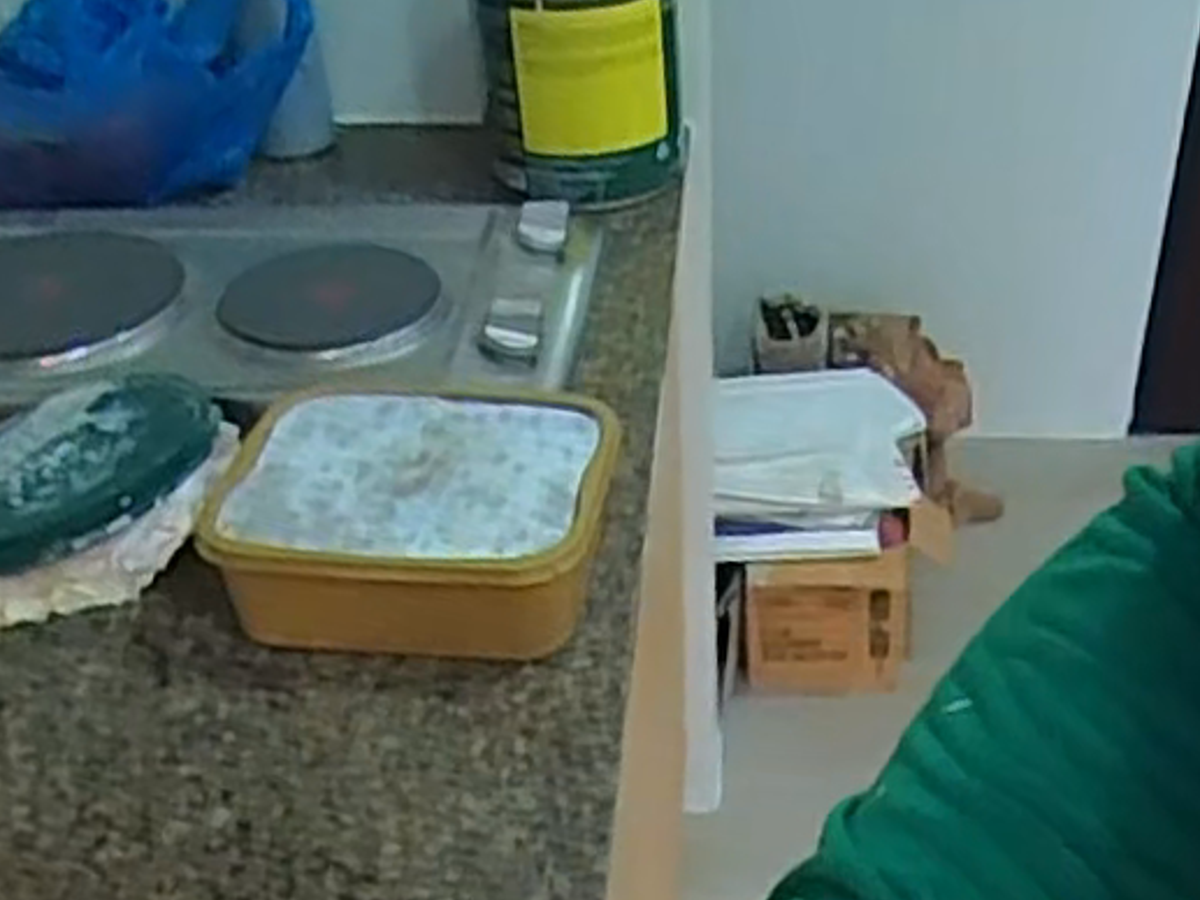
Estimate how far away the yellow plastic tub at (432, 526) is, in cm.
81.5
